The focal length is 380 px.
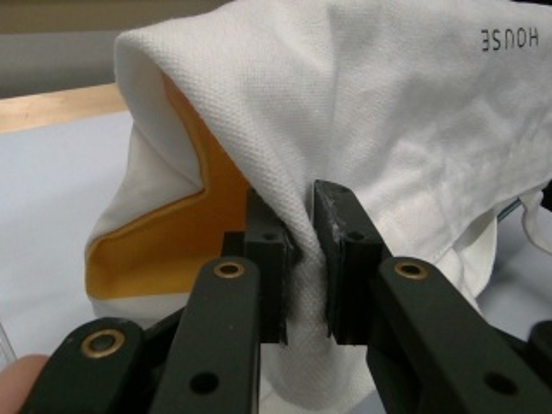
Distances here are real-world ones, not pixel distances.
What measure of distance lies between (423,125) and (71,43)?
7.725 feet

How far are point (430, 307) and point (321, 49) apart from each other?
8.3 centimetres

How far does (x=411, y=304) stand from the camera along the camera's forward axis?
6.4cm

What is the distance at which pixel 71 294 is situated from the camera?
0.713 feet

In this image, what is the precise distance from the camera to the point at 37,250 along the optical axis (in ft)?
0.767

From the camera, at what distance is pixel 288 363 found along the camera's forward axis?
93 mm

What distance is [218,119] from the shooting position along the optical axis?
8.6cm

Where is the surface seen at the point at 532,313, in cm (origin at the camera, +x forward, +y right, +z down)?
(28.8, 19.2, 8.0)

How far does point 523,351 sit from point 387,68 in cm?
10.8

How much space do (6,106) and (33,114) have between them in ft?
0.096

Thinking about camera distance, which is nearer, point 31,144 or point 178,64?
point 178,64

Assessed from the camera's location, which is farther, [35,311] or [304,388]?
[35,311]

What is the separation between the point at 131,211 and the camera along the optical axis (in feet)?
0.459

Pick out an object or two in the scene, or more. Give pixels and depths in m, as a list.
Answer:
- white fabric (304,250): 0.091 m

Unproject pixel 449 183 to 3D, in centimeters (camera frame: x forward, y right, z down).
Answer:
(17.4, 7.9, -1.1)

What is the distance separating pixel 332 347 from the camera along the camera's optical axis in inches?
3.68

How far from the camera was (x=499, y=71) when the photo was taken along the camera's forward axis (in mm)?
183

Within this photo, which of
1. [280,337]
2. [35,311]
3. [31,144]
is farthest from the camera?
[31,144]
